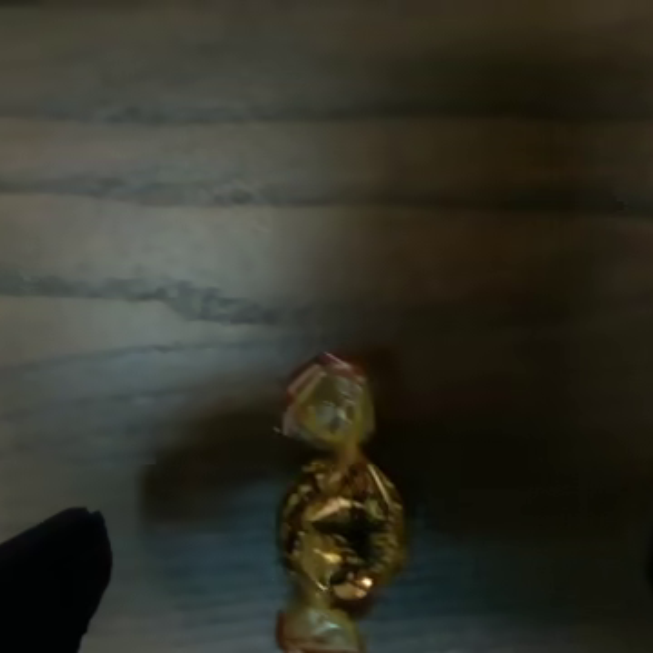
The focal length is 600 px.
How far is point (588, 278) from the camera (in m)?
0.10
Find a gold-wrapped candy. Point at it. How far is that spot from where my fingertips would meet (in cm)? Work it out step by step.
Where the fingertips would meet: pixel (386, 515), depth ≈ 9.9 cm
Gold-wrapped candy: pixel (341, 514), depth ≈ 9.9 cm
Forward = object depth - fingertip depth = 9.9 - 9.9 = 0.0 cm
Right of the fingertips ≈ -0.7 cm
Down from the fingertips ≈ 0.0 cm
Total distance = √(forward² + right² + down²) = √(0.0² + (-0.7)² + 0.0²) = 0.7 cm
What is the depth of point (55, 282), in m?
0.10
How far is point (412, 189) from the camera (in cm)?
10.0
